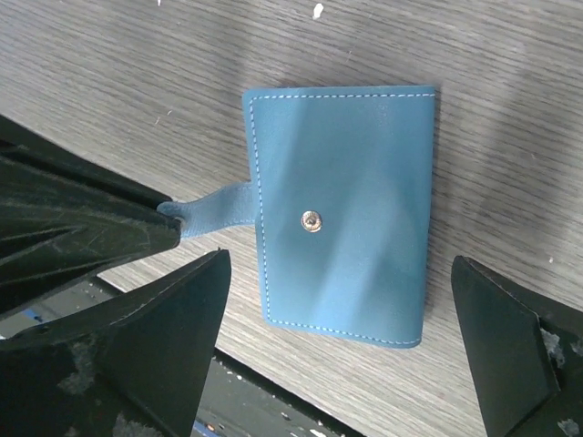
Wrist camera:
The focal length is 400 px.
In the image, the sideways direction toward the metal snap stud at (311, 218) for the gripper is left.
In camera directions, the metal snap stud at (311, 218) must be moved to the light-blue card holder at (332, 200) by 0.9 cm right, 0.7 cm up and 0.6 cm back.
